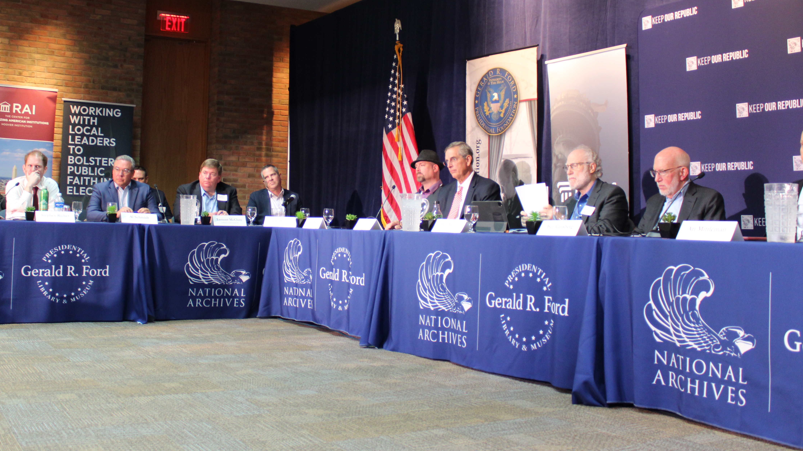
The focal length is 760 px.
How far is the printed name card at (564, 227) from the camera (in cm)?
346.3
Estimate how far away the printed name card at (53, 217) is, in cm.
511.7
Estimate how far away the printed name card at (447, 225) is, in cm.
407.8
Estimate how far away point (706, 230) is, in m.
2.873
